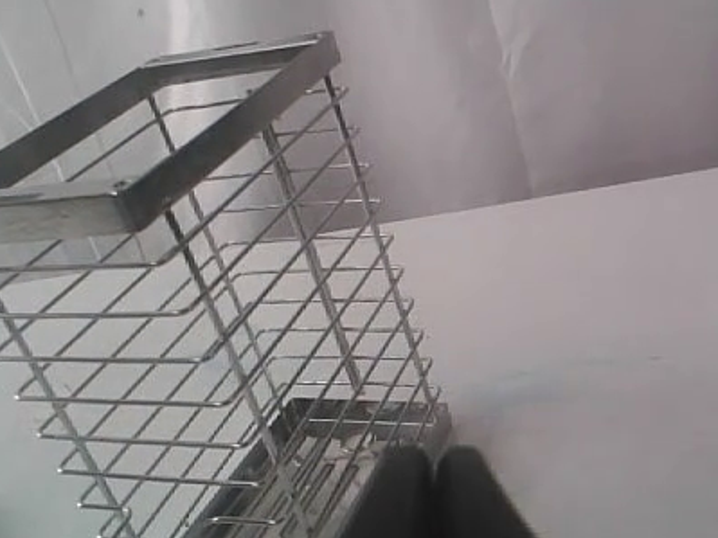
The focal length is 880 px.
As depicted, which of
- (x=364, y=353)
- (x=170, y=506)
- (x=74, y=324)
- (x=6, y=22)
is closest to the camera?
(x=170, y=506)

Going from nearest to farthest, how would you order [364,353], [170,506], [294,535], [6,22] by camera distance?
1. [294,535]
2. [170,506]
3. [364,353]
4. [6,22]

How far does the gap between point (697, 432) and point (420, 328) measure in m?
0.195

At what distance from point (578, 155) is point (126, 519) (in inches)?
22.10

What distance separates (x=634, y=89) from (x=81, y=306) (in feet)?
1.652

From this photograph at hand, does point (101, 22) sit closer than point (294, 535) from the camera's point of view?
No

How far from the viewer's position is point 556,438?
17.07 inches

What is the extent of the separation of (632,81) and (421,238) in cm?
24.9

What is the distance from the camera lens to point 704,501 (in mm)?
371

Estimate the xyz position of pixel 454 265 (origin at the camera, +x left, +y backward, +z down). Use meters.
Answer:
(-0.068, -0.630, -0.003)

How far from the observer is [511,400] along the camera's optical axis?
470 mm

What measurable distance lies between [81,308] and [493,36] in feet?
1.377

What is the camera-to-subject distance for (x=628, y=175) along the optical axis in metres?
0.809

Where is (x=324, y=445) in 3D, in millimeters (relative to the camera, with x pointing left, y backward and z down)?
(18, -467, 93)

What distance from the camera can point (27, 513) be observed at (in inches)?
19.63

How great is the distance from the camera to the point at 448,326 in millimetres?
555

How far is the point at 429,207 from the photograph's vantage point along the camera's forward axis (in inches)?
34.57

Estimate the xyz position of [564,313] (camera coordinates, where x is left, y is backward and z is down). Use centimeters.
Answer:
(-12.5, -53.4, 2.7)

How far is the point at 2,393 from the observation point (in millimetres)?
636

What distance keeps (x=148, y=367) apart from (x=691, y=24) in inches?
20.14

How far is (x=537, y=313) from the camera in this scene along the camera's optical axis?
54.2 cm

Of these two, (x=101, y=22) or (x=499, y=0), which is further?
(x=101, y=22)

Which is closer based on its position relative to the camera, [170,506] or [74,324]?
[170,506]
